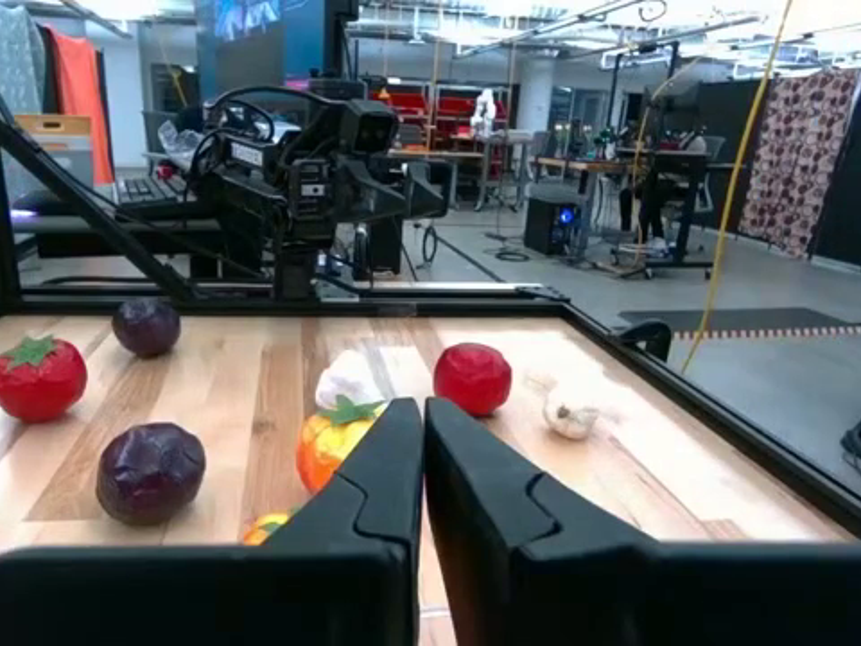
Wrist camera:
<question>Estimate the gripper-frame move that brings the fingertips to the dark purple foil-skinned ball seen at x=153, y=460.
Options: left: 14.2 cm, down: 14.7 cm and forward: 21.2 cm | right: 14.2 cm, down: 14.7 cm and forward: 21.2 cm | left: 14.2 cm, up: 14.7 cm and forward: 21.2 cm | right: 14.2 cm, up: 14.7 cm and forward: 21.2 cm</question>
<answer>left: 14.2 cm, down: 14.7 cm and forward: 21.2 cm</answer>
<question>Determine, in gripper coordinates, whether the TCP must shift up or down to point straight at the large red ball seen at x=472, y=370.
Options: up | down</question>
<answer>down</answer>
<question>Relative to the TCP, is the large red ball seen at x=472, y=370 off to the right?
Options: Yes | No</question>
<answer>Yes</answer>
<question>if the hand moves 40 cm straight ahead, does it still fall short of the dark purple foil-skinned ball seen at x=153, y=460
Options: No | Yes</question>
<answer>No</answer>
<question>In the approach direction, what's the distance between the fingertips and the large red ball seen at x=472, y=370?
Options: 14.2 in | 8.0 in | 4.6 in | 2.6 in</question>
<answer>14.2 in</answer>
